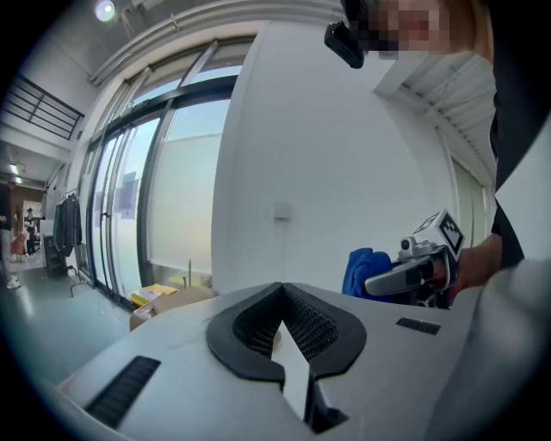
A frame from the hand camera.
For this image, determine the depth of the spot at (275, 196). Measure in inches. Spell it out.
twenty-seven inches

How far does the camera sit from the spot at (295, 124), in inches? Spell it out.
twenty-seven inches

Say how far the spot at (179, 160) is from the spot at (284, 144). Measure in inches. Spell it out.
forty-one inches

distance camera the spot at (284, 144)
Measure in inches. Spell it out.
twenty-seven inches

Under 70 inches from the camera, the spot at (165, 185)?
yes

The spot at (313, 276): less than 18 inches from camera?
no

